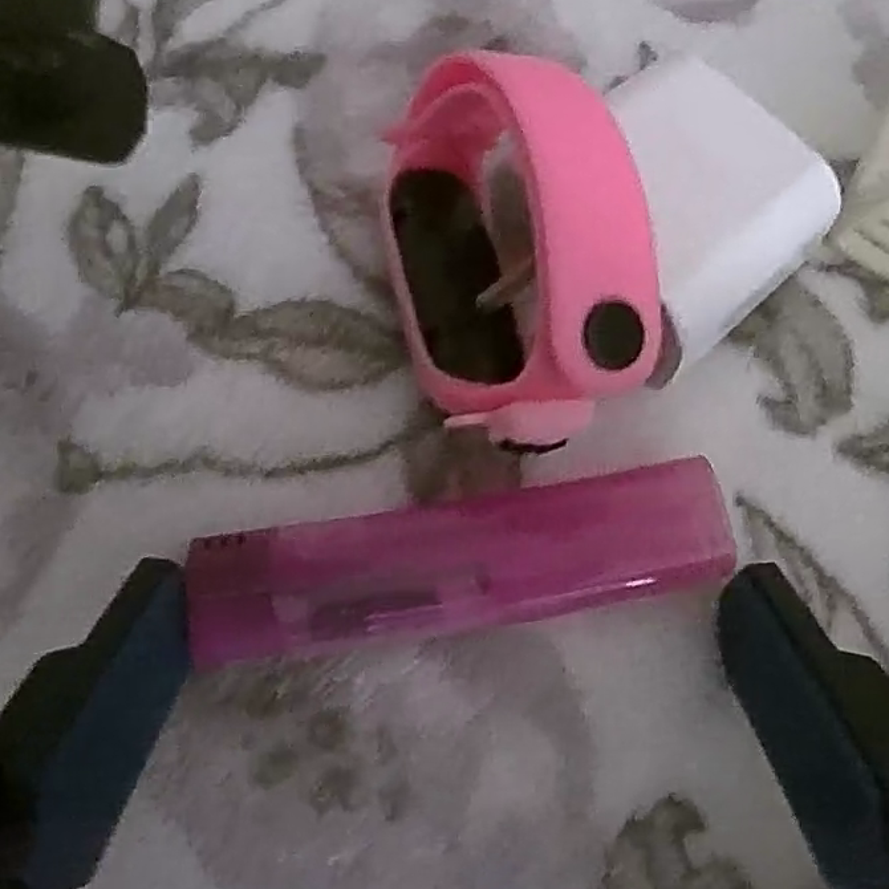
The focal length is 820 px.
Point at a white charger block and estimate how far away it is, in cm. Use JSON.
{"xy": [741, 199], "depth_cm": 11.8}
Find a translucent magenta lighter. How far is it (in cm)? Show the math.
Position in the image: (535, 552)
Endpoints: (447, 503), (468, 629)
Span in pixels = sqrt((468 - 447)**2 + (629 - 503)**2) = 128 px
True span ~ 1.9 cm
Depth = focal length * true span / span in pixels = 820 * 1.9 / 128 = 12.2 cm
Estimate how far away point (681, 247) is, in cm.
11.4
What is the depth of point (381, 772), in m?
0.109
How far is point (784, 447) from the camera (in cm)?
12.9
